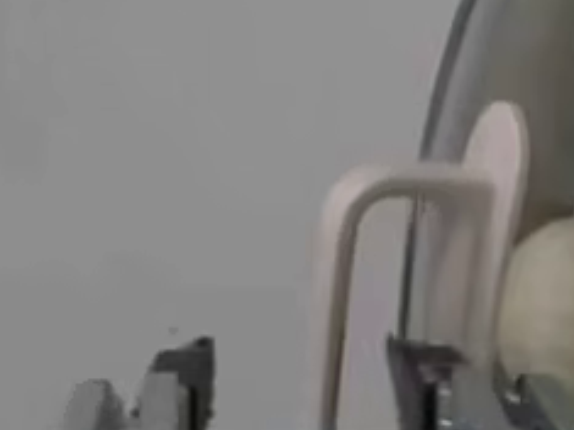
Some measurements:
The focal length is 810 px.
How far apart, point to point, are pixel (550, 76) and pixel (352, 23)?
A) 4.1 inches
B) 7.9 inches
B
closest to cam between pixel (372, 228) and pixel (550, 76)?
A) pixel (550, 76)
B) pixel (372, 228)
A
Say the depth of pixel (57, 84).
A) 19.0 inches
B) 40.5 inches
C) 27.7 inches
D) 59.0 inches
A
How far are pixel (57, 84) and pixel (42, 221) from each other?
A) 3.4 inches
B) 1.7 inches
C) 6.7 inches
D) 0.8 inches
A
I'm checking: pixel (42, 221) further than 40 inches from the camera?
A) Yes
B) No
B
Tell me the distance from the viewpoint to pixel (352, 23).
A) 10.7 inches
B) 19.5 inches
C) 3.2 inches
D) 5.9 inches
B
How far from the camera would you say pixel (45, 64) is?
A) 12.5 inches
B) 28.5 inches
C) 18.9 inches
C
